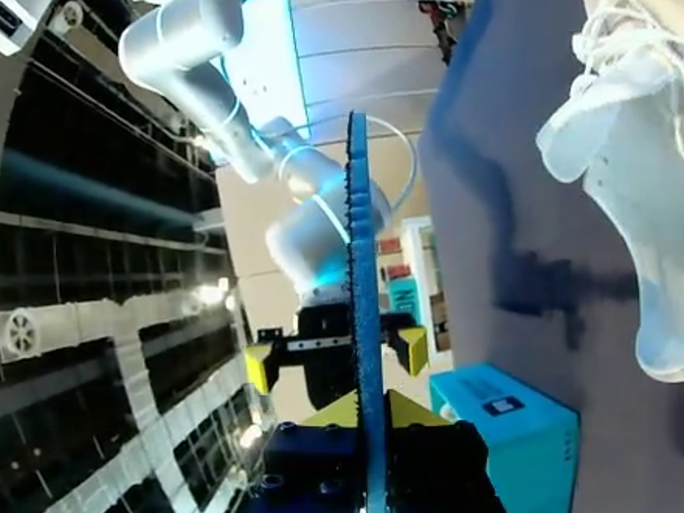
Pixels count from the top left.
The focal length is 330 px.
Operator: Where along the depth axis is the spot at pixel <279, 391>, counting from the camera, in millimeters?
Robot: 2472 mm
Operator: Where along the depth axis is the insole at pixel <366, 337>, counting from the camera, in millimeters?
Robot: 90 mm
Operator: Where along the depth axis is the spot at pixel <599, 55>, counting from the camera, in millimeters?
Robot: 119 mm
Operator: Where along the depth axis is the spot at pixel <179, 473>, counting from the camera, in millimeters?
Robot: 4998 mm
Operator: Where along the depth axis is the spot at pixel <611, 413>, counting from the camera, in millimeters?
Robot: 237 mm
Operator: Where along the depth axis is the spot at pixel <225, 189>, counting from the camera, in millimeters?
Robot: 2198 mm
